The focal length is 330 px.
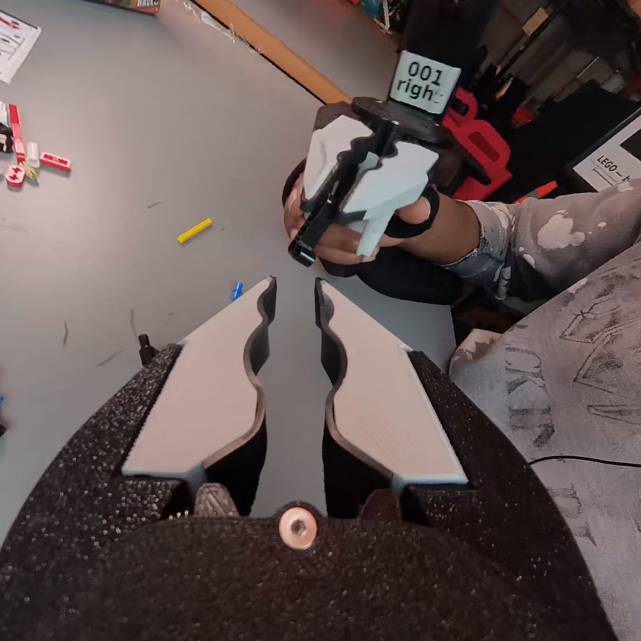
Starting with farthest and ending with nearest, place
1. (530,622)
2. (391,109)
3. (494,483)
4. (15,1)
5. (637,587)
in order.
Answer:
(15,1)
(391,109)
(637,587)
(494,483)
(530,622)

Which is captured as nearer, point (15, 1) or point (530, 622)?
point (530, 622)

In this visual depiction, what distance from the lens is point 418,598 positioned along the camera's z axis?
0.151 ft

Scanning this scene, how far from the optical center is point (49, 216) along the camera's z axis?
0.615ft

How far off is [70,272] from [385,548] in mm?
208

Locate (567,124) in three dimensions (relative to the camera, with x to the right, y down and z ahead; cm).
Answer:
(71.8, -57.8, 102.5)

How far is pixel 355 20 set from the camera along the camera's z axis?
1.259m

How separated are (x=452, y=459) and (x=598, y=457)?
0.690 ft

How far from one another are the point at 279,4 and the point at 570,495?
3.136 ft

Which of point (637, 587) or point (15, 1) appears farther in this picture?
point (15, 1)

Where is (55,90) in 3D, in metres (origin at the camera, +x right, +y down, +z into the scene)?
(-0.215, -0.185, 0.245)

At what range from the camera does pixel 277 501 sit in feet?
0.577

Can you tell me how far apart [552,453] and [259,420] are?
23.9 cm

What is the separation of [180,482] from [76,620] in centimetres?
2.2

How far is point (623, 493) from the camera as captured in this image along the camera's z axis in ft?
0.654

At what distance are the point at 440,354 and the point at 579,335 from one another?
111mm

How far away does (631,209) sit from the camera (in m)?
0.318

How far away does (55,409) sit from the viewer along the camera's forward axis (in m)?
0.141

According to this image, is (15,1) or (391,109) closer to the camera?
(391,109)

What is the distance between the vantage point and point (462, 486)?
0.065 metres

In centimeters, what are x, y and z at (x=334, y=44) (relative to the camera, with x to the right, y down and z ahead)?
(2.6, -65.0, 77.2)

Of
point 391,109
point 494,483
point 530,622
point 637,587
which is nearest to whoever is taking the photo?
point 530,622

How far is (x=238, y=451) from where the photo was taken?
6.7cm
